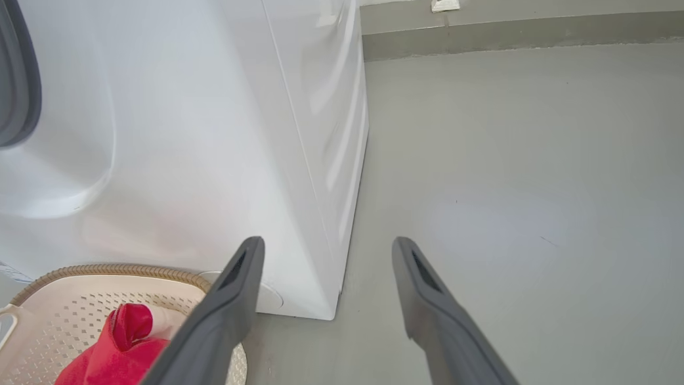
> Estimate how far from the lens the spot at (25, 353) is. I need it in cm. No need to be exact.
35 cm
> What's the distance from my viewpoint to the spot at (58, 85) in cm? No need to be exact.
22 cm
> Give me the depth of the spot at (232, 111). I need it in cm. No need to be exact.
20 cm
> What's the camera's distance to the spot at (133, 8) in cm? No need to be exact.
16 cm
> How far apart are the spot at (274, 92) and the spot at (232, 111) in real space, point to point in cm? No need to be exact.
4 cm
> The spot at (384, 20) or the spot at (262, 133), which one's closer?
the spot at (262, 133)
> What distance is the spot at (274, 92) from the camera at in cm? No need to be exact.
22 cm
